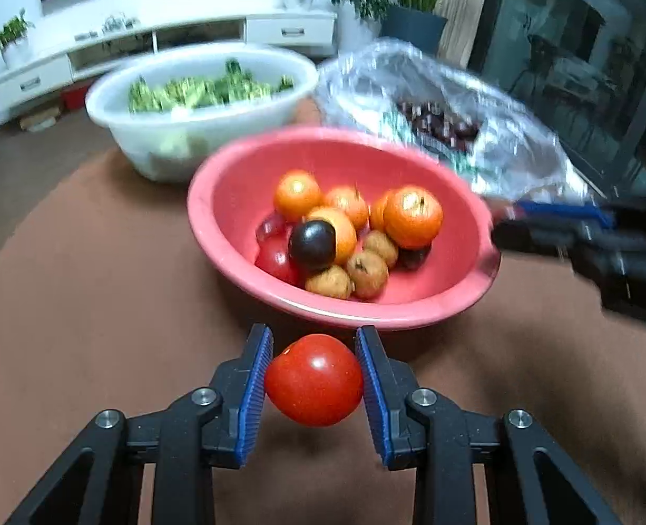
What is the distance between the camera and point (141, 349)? Its depth is about 7.2 in.
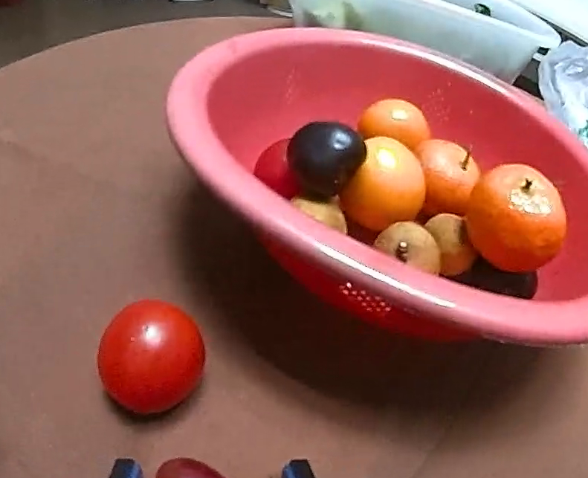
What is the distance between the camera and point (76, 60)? Its depth is about 13.4 in.
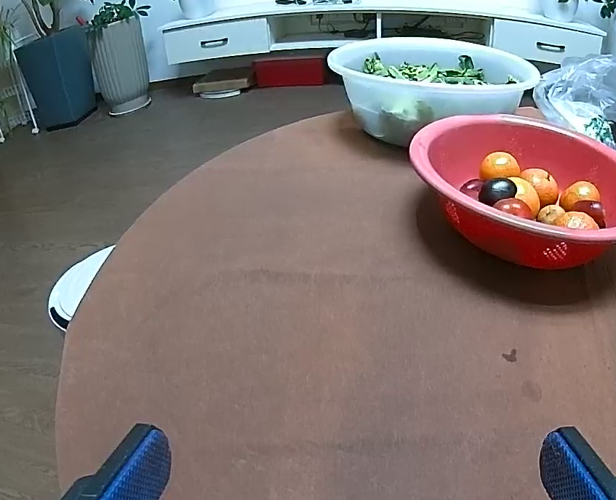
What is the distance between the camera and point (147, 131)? Its depth is about 79.7 in.
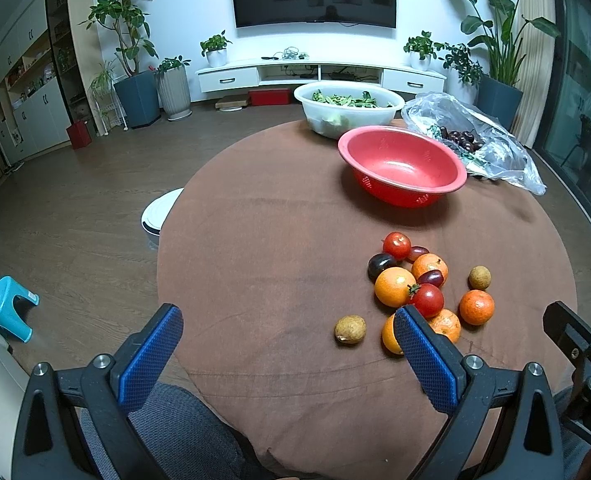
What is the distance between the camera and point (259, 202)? Its depth is about 14.5 in.
